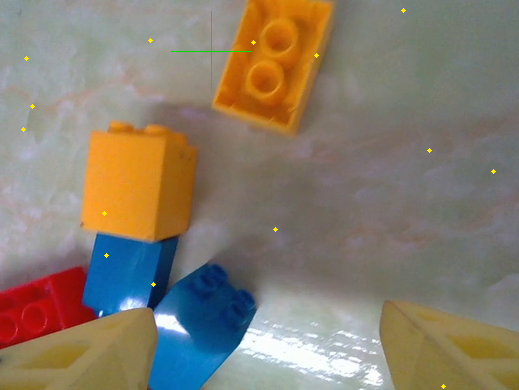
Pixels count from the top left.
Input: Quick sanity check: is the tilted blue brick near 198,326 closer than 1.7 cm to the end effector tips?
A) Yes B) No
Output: B
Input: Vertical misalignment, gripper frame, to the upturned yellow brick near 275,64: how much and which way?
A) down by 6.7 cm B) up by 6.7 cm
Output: B
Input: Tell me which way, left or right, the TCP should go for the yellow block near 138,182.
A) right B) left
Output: B
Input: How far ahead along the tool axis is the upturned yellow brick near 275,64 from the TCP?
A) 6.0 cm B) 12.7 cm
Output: A
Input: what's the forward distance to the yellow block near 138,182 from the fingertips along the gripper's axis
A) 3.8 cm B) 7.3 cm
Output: A
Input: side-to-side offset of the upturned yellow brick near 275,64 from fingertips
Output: right by 0.3 cm
